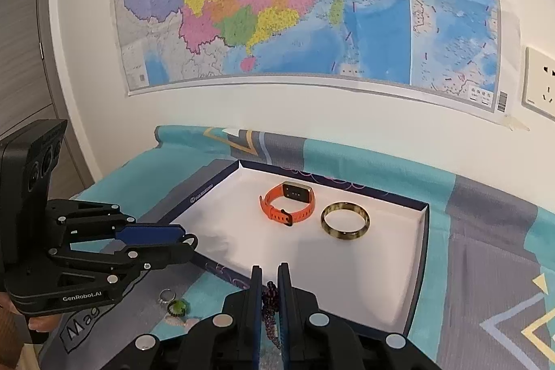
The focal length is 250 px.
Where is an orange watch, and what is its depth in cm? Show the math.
Position in the image: (291, 190)
Edge pixels: (266, 215), (313, 191)
Span in pixels = √((313 - 266)² + (215 - 191)²) = 53 px
Actual span ≈ 7.0 cm
Depth = focal length · actual span / span in pixels = 250 · 7.0 / 53 = 33.0 cm
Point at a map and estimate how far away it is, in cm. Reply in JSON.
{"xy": [204, 10], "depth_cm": 35.7}
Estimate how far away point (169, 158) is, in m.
0.52
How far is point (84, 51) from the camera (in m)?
0.67
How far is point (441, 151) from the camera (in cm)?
29.5
